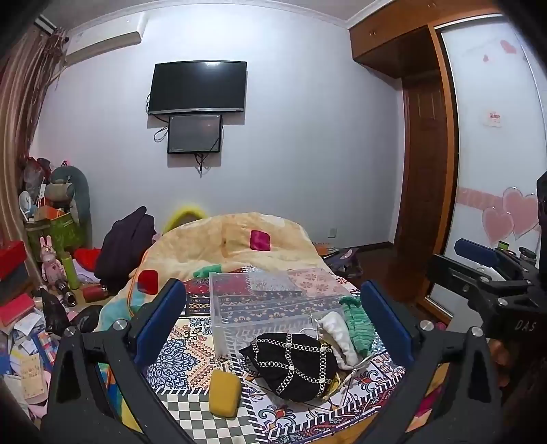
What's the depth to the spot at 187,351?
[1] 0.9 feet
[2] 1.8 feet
1
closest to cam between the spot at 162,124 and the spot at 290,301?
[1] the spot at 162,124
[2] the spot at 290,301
2
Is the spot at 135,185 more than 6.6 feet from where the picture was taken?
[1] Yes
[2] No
2
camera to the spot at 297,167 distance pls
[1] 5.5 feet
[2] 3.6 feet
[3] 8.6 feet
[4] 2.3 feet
1
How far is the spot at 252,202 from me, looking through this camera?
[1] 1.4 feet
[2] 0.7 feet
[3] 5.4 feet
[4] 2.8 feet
3
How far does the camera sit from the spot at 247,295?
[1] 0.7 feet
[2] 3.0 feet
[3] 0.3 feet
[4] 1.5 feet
4
